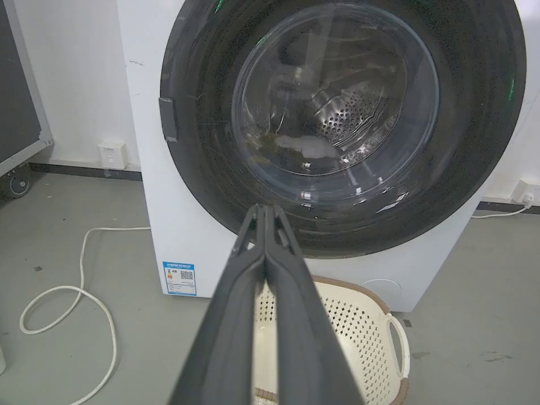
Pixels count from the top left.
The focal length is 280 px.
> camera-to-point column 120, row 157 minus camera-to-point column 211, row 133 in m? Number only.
0.637
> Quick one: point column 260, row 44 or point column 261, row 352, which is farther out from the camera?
point column 261, row 352
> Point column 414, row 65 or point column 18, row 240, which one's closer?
point column 414, row 65
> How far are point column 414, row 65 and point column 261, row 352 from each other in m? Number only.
0.578
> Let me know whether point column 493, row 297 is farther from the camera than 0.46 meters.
yes
